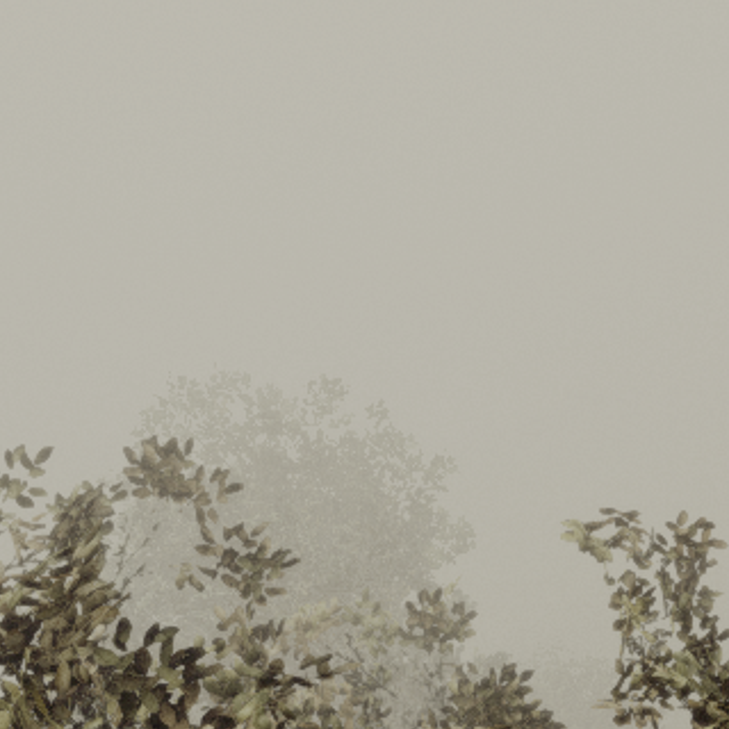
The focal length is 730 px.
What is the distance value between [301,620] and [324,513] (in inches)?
429

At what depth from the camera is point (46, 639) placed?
10.3 ft

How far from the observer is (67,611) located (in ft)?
10.4

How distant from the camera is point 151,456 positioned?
527 cm

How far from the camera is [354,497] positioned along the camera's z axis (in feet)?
60.7

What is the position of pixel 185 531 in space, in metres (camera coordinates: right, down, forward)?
(-4.56, 4.46, 18.87)

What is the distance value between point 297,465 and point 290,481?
773 mm

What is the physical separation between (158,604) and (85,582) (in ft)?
53.3

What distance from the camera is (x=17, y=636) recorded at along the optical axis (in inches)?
116

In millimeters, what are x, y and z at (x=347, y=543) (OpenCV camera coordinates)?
(-366, 4125, 16107)

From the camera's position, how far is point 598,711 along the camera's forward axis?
3119cm

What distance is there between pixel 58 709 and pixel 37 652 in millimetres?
446

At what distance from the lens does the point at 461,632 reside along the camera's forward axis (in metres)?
6.38

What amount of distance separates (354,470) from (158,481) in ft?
44.1

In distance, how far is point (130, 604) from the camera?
16865 mm

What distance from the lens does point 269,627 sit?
17.6 ft

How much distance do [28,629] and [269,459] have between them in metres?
14.7
